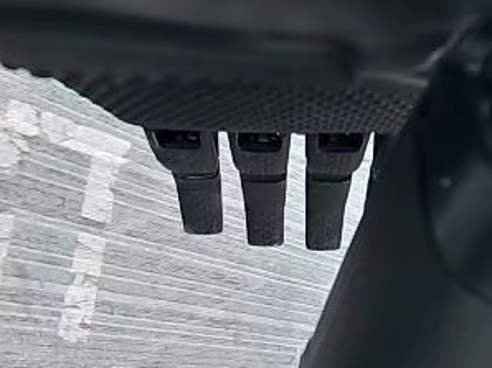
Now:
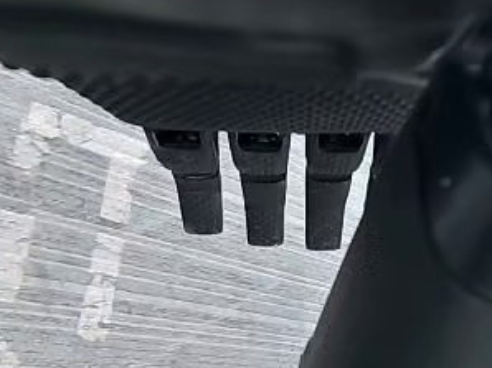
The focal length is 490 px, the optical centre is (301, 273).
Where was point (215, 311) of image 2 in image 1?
[200, 311]
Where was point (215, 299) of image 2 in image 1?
[200, 299]
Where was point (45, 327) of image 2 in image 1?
[24, 328]
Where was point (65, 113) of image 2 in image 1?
[44, 110]
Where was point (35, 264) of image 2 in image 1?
[14, 264]
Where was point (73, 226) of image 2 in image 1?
[54, 226]
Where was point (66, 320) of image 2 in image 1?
[47, 321]
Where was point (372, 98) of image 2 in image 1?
on the gripper
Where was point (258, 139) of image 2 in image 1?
on the gripper
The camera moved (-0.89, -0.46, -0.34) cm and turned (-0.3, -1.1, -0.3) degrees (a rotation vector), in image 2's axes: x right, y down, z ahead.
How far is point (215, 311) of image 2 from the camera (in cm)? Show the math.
In image 1: (200, 311)
Lens distortion: small
With the camera's turn undone = (200, 311) rotated by (0.3, 1.1, 0.3) degrees = (210, 308)
Shift in x = 210 - 215 = -5 px, too small to triangulate
Depth by eye: about 79.1 cm
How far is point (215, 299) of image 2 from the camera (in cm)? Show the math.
In image 1: (200, 299)
Lens distortion: small
With the camera's turn undone = (200, 299) rotated by (0.3, 1.1, 0.3) degrees = (210, 296)
Shift in x = 210 - 215 = -5 px, too small to triangulate
Depth by eye: about 79.2 cm
